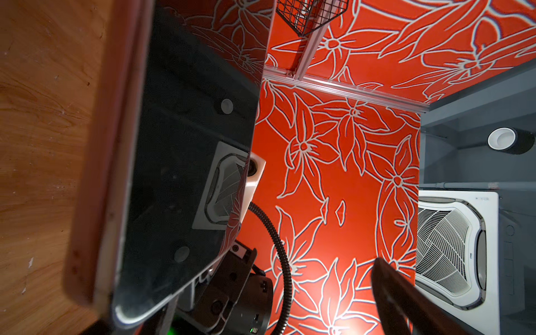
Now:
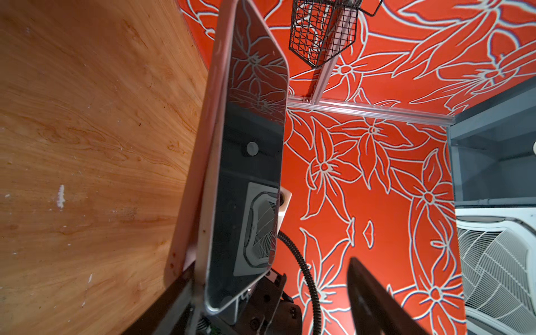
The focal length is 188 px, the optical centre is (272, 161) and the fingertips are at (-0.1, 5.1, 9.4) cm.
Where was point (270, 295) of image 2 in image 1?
[237, 273]
